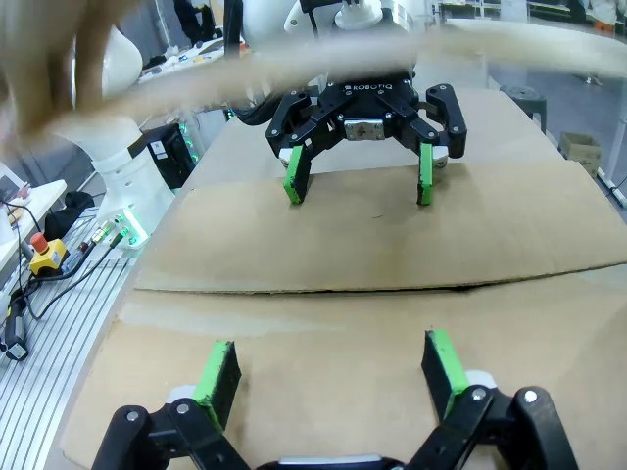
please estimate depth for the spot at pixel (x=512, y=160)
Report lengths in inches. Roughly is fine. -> approximately 17 in
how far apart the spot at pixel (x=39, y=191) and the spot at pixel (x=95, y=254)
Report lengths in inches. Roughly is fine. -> approximately 15 in
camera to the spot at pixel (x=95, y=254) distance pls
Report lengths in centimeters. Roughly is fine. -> approximately 67 cm
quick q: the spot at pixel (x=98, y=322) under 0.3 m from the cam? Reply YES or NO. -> NO
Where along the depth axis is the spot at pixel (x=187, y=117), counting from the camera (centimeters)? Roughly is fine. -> approximately 212 cm
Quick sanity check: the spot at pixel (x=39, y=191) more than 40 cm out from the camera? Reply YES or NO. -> YES
